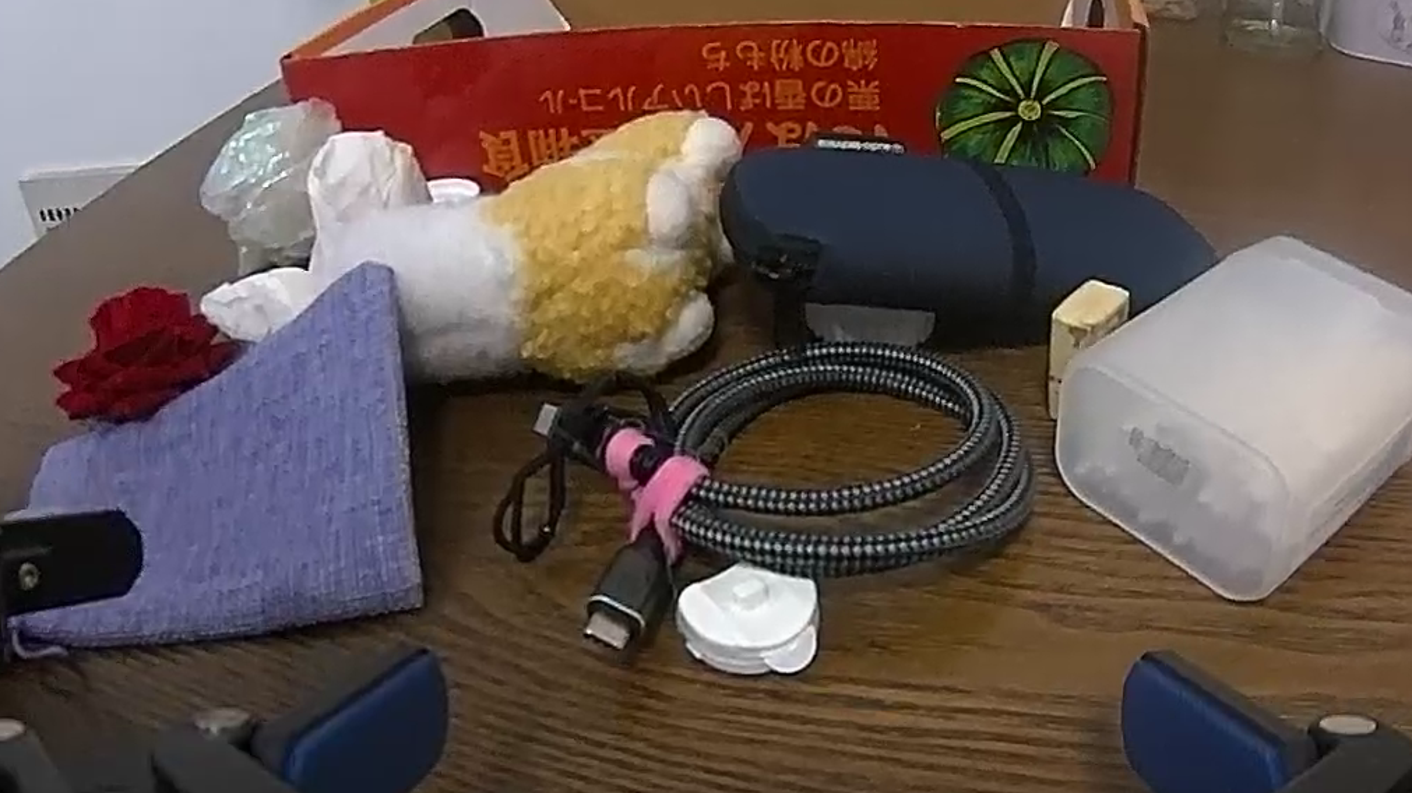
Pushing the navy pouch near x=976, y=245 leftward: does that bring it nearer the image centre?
yes
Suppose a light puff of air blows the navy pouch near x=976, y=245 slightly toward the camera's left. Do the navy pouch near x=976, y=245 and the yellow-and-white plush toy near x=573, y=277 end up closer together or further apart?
closer together
